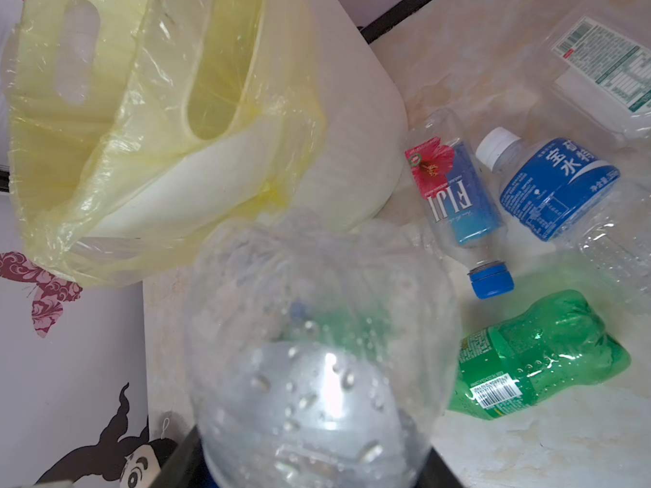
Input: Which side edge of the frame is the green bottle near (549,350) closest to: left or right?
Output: Right
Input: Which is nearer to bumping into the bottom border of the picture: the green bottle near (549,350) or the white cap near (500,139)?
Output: The green bottle
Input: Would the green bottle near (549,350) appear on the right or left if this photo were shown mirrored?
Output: Left
